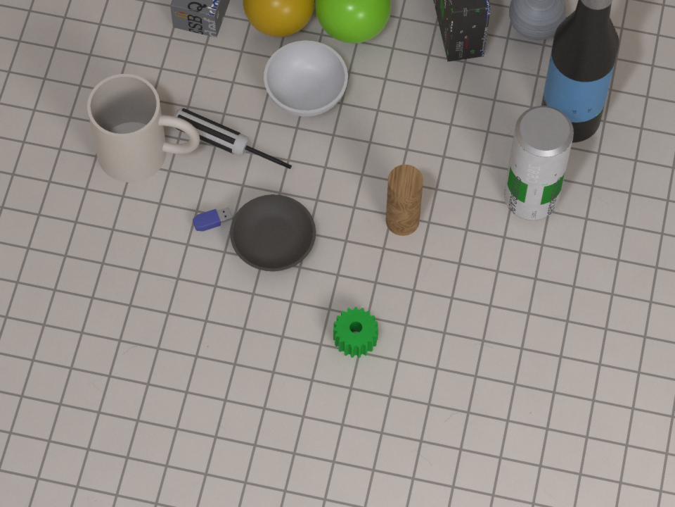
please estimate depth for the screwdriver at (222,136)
~1.95 m.
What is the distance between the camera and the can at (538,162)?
~1.83 m.
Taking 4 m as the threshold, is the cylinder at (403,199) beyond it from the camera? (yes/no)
No.
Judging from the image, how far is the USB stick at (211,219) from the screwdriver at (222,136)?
~0.09 m.
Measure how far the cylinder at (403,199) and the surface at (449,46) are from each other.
~0.20 m.
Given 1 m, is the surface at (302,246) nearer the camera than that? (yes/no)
No.
